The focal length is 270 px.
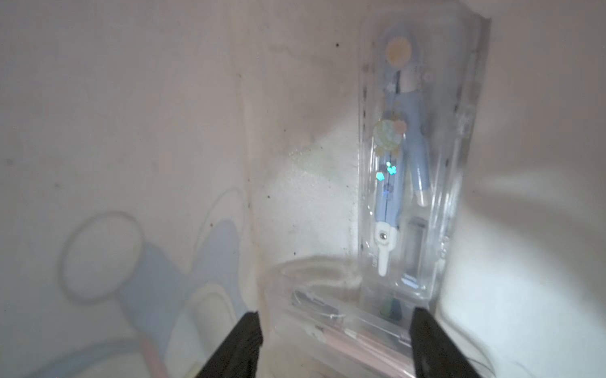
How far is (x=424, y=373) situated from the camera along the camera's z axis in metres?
0.083

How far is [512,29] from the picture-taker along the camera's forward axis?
3.44 inches

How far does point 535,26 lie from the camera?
8.2 centimetres

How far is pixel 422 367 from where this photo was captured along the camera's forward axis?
85mm

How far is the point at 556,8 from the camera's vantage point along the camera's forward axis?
0.250 feet

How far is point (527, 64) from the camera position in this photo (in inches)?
3.41

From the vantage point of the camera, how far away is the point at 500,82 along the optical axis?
0.094 m

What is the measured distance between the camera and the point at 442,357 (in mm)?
72
